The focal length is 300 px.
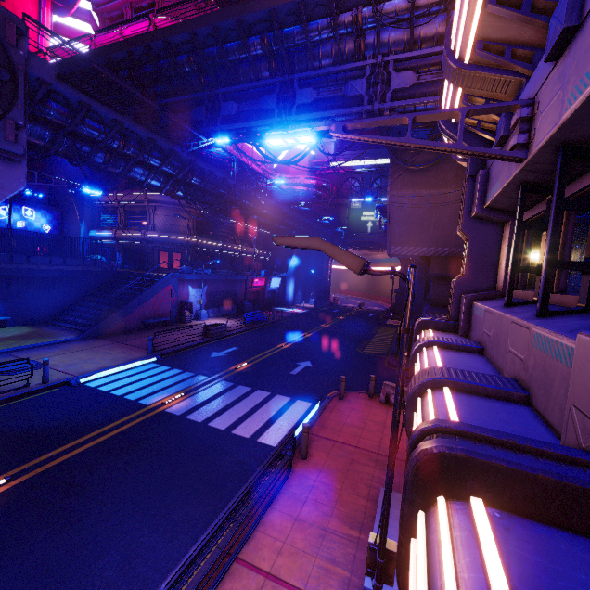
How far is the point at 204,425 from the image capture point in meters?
10.9

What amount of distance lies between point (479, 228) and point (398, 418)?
13.4ft

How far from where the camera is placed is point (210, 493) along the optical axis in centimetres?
767

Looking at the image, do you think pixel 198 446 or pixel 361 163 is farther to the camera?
pixel 361 163

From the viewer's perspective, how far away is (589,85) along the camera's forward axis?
206 cm

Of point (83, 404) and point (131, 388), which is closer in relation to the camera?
point (83, 404)

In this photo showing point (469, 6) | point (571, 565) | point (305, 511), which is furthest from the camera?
point (305, 511)

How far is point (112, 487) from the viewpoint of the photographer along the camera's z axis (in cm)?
760

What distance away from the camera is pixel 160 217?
114 ft

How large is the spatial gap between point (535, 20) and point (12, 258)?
29046 mm

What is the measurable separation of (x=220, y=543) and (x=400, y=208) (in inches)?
712

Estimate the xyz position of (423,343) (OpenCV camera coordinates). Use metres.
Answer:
(1.94, 0.73, 4.49)

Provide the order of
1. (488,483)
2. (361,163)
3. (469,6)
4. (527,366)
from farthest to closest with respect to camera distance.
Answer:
(361,163)
(469,6)
(527,366)
(488,483)

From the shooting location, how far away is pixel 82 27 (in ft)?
118

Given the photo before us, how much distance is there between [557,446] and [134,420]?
40.6 feet

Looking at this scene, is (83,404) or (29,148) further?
(29,148)

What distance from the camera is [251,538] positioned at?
627 centimetres

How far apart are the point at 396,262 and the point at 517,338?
63.6m

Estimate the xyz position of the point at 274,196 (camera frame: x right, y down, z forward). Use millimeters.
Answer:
(-1934, -9132, 27368)

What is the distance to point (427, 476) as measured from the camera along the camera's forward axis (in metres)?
1.41

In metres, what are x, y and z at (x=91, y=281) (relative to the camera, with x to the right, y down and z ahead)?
(-18.17, -1.21, 26.42)

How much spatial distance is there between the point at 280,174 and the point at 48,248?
32.8m

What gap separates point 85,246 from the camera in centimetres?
3764
